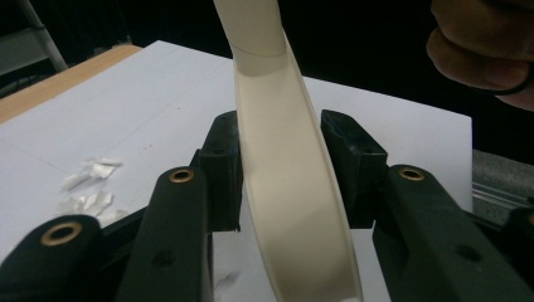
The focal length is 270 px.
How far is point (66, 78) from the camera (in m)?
0.429
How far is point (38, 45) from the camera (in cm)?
137.8
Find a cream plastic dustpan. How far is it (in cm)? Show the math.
Pixel: (299, 218)
Edge pixels: (243, 161), (322, 141)
Apparent size = sqrt((322 - 243)^2 + (161 - 141)^2) = 81 px
Physical size: about 2.6 cm
Depth = focal length * physical size / apparent size = 270 * 2.6 / 81 = 8.7 cm
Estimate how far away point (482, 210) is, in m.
1.004
